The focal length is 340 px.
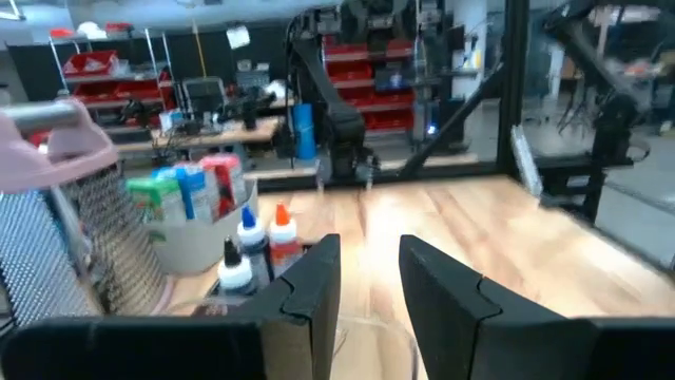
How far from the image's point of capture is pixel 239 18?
14.768 ft

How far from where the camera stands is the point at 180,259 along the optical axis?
462 mm

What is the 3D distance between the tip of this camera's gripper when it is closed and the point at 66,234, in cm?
32.4

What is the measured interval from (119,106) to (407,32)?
5115mm

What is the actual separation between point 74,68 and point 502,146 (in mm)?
5451

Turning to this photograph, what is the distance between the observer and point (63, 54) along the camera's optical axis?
172.32 inches

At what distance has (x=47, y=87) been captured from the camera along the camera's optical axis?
14.641ft

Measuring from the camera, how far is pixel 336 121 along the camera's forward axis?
2.324ft

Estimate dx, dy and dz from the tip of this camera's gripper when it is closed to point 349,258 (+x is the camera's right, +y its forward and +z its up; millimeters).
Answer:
(3, 375, -72)

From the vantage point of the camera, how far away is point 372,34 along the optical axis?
474 millimetres

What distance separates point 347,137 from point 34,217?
53.4cm

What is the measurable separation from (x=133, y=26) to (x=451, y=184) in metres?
5.162

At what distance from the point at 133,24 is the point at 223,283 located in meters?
5.380

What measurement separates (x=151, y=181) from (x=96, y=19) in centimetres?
534.5

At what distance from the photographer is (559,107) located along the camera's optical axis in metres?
4.920

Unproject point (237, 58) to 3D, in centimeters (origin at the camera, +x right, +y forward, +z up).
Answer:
(-138.5, 459.6, 182.2)

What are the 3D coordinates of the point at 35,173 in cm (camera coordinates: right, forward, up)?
(-25.8, 28.6, 1.7)

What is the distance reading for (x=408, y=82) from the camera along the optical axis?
4.471m

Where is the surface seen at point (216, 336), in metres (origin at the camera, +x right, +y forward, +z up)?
(-0.012, 0.034, -0.014)

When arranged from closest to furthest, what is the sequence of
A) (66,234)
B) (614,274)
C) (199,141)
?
(66,234) < (614,274) < (199,141)

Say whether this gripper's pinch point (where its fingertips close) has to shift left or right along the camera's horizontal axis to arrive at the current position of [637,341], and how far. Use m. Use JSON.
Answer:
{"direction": "right", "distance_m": 0.020}

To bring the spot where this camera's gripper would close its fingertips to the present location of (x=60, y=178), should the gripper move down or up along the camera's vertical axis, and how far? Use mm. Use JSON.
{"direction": "up", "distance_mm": 32}

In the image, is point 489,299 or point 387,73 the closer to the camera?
point 489,299

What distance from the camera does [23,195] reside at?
28.9cm

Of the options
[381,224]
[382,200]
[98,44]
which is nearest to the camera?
[381,224]

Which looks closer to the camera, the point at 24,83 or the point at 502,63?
the point at 502,63

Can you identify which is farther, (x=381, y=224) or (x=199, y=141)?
(x=199, y=141)
